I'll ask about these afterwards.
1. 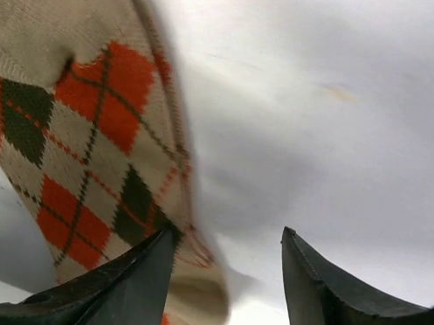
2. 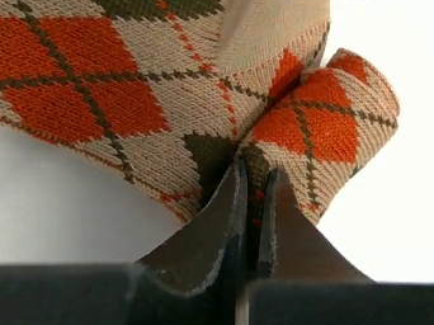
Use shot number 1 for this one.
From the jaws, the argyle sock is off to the left as seen in the photo.
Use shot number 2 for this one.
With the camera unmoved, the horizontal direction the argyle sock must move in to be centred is right.
